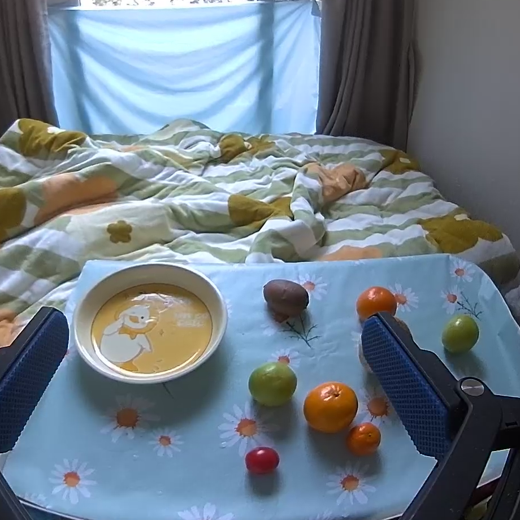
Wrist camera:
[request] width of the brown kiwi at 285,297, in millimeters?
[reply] 66 mm
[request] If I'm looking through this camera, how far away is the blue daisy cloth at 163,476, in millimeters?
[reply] Maybe 271 mm.
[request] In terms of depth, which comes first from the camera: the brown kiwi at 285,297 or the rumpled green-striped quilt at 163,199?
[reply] The closer one is the brown kiwi.
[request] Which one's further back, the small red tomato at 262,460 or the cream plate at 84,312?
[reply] It's the cream plate.
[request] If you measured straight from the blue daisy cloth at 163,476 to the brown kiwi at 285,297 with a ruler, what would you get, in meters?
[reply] 0.272 m
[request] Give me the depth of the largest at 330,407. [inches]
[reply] 11.5 in from the camera.
